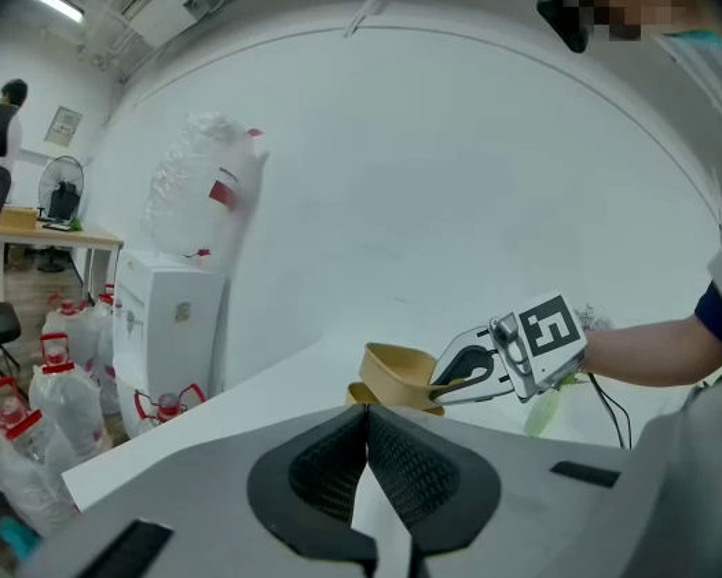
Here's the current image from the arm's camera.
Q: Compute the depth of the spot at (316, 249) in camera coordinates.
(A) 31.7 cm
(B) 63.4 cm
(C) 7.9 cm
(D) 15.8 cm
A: B
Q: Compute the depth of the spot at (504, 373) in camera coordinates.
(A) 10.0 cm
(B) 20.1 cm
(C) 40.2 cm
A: B
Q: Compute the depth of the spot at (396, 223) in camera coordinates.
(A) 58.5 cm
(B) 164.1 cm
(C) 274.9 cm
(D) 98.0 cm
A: A
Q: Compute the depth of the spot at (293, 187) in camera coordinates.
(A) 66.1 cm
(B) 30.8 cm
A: A
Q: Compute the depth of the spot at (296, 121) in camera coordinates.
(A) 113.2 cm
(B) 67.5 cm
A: B
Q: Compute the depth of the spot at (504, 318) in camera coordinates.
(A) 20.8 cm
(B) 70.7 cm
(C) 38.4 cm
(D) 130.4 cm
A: A
